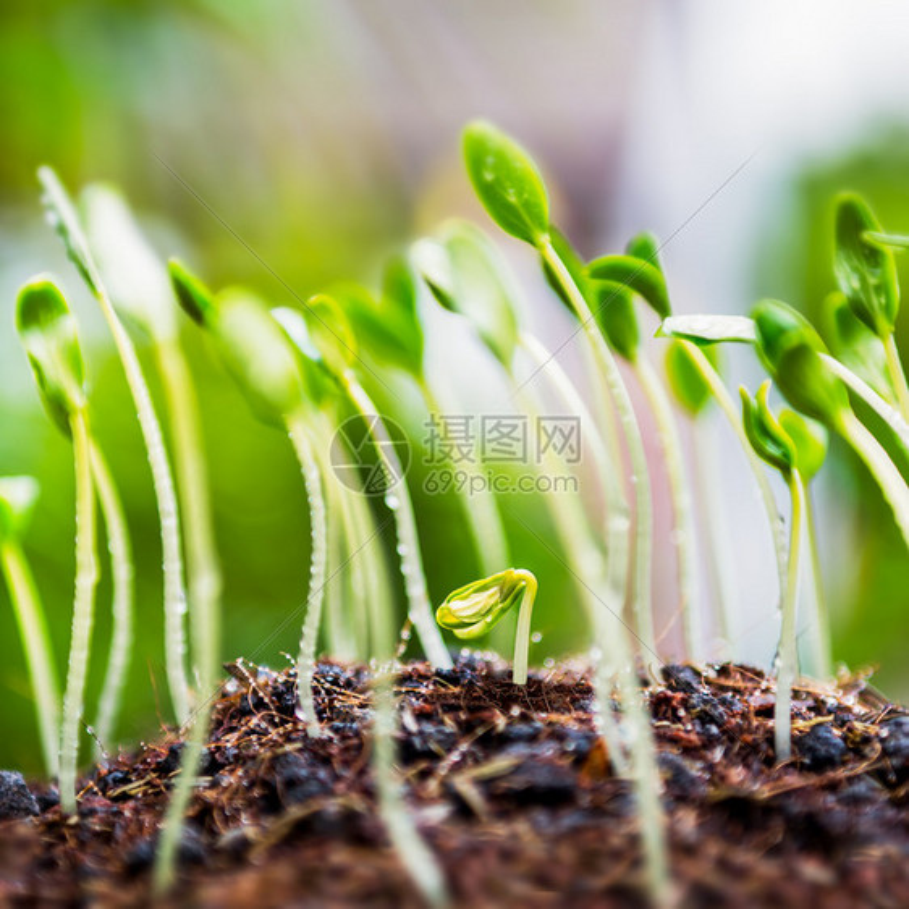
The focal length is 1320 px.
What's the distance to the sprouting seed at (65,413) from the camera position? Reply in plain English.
The depth of the sprouting seed at (65,413) is 17.0 centimetres.
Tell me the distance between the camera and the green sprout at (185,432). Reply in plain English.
The green sprout at (185,432) has a depth from the camera of 16.1 centimetres.
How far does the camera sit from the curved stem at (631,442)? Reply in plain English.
The curved stem at (631,442) sits 17.6 centimetres from the camera.
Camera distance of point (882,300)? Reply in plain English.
The image puts point (882,300) at a depth of 18.2 centimetres.
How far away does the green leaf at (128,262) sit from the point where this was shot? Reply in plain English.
The scene depth at the green leaf at (128,262) is 17.5 centimetres.
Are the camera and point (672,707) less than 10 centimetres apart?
Nope.
